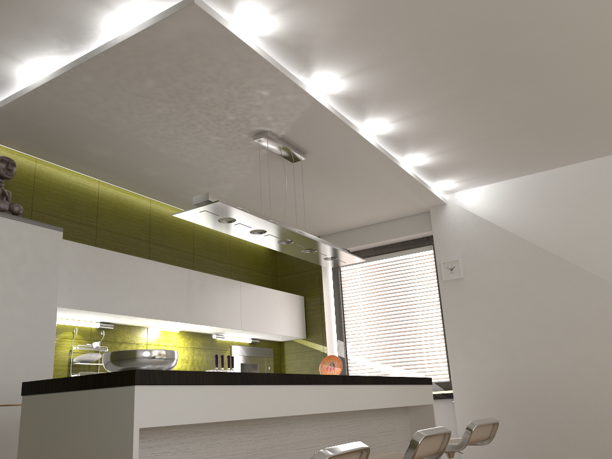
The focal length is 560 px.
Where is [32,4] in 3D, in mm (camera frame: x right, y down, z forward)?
(-1216, -1000, 2510)

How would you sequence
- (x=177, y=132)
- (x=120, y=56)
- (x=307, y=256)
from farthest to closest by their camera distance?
(x=307, y=256) → (x=177, y=132) → (x=120, y=56)

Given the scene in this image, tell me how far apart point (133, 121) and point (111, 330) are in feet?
5.28

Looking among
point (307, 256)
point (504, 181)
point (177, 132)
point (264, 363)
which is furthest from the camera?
point (264, 363)

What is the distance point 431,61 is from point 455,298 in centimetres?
244

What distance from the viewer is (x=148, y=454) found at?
218 cm

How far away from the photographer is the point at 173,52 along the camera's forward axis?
2761 millimetres

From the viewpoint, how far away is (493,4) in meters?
2.70

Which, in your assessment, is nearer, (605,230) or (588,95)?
(588,95)

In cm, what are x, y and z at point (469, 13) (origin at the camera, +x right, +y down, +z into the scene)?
(79, -104, 275)

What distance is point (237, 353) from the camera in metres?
5.25

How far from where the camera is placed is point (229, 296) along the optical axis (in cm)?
482

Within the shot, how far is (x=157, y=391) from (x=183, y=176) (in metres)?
2.44

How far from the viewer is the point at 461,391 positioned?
4.72 m

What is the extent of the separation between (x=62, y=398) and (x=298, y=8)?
6.44 ft

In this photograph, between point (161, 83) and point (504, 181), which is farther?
point (504, 181)

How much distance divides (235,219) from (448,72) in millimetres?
1478

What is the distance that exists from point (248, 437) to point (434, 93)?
2239 mm

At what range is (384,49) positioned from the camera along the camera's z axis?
299 centimetres

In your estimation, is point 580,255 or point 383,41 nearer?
point 383,41

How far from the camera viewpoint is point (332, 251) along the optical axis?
153 inches

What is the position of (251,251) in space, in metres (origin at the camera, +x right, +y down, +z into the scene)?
(-0.56, 0.23, 5.80)

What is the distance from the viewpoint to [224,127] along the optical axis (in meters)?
3.52
